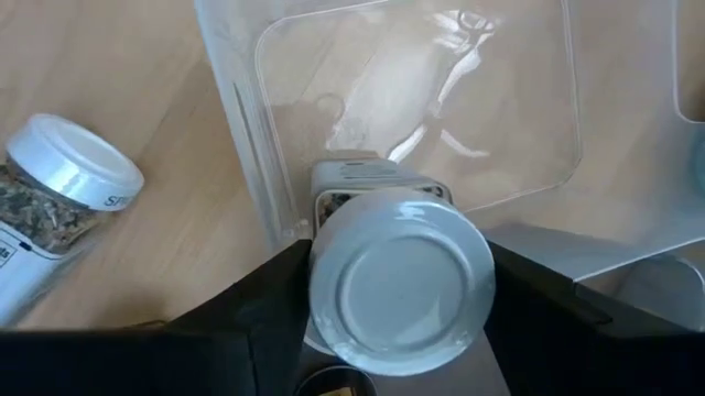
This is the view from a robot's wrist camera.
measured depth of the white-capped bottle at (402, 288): 8.3 cm
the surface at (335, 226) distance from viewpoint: 8.7 cm
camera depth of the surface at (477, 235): 8.4 cm
